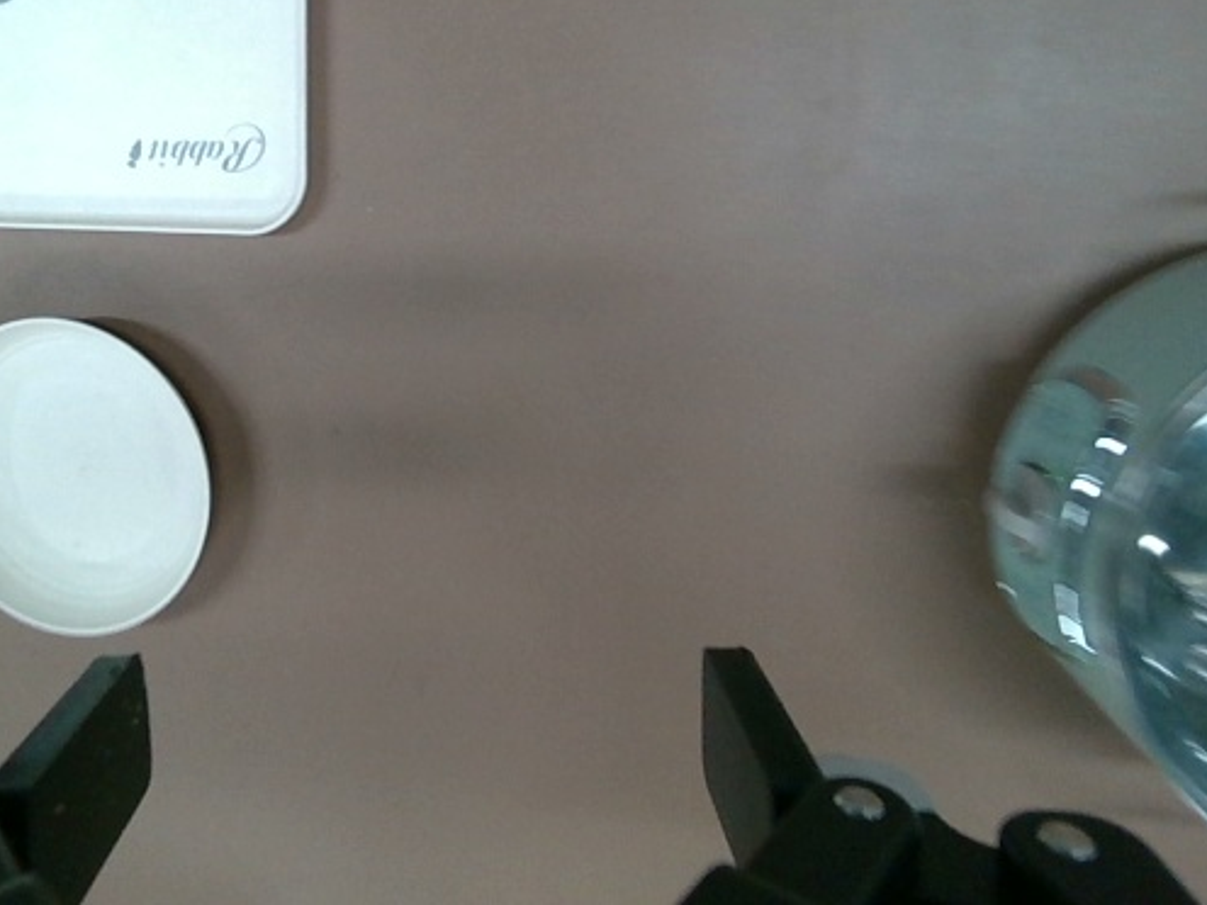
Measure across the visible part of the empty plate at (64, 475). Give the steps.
True size ≈ 20.1 cm
Opposite edges: (65, 319), (65, 633)
Size in the image = 633 - 319 = 314 px
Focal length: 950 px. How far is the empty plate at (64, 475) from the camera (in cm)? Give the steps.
Distance = focal length × true size / size in the image = 950 × 20.1 / 314 = 60.8 cm
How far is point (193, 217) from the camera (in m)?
0.541
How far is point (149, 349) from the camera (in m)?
0.565
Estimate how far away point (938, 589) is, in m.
0.489
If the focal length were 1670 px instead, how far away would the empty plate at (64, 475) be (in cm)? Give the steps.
Distance = focal length × true size / size in the image = 1670 × 20.1 / 314 = 106.9 cm
